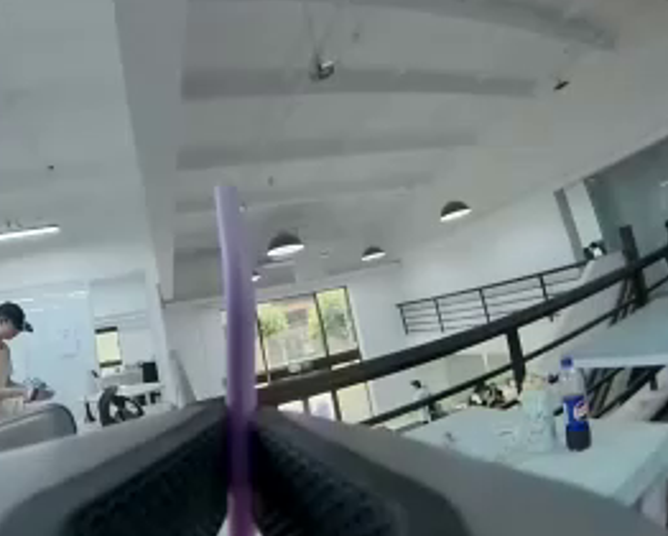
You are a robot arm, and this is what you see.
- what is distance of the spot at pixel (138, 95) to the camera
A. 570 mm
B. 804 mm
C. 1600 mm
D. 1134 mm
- D
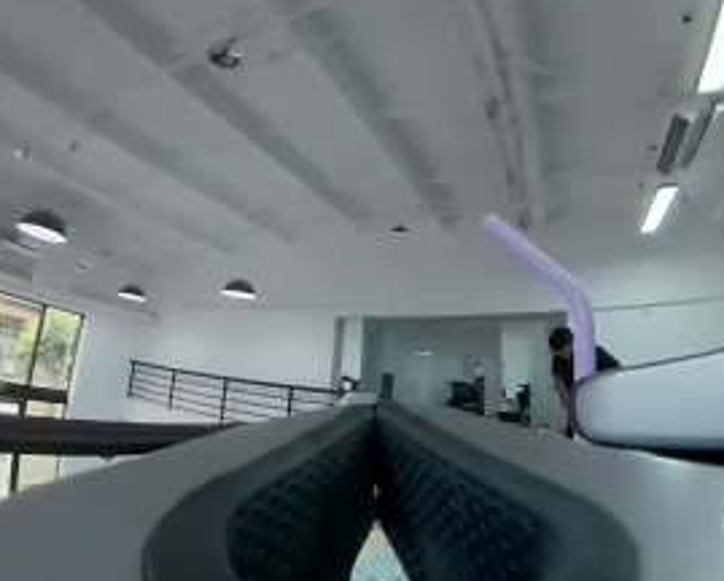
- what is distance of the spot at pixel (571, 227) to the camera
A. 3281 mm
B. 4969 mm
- B
